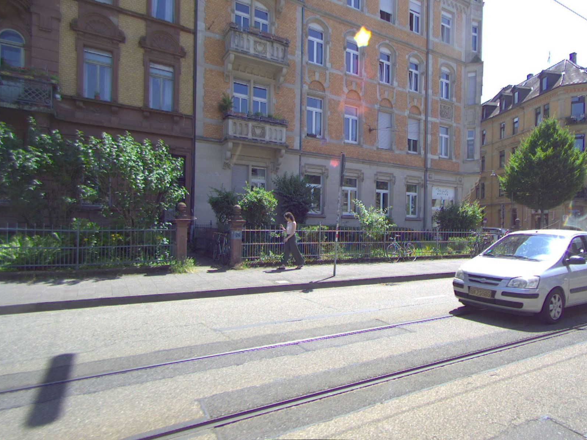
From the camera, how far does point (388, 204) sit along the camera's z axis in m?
22.1

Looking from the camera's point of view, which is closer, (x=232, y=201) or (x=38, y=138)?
(x=38, y=138)

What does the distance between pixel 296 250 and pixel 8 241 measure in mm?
7330

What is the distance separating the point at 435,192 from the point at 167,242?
19059mm

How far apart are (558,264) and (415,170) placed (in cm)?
1789

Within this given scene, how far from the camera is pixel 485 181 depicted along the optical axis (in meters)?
47.2

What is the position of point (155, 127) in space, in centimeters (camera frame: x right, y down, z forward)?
(-586, -378, 1580)

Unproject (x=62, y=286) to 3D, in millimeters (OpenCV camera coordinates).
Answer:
(-4654, 1298, 7571)

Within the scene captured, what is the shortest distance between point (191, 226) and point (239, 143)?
437 centimetres

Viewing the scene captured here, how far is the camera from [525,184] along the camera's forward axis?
80.8 ft

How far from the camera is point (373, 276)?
10.4 m

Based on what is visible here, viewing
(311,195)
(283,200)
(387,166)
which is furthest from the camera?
(387,166)

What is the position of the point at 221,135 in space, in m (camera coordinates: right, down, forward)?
(-3.20, -3.66, 16.48)

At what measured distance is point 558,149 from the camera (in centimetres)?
2350

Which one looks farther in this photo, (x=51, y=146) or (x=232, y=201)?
(x=232, y=201)

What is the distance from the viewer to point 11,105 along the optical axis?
13.5 metres

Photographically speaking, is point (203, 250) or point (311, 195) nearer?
point (203, 250)

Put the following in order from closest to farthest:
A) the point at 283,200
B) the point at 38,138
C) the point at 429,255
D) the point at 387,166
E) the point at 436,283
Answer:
the point at 436,283, the point at 38,138, the point at 429,255, the point at 283,200, the point at 387,166

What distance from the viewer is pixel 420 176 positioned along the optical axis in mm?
23303

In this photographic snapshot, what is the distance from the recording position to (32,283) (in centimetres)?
787

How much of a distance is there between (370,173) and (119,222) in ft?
46.9

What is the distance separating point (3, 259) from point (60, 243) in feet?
4.44

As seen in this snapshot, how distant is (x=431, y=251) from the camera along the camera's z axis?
15338mm
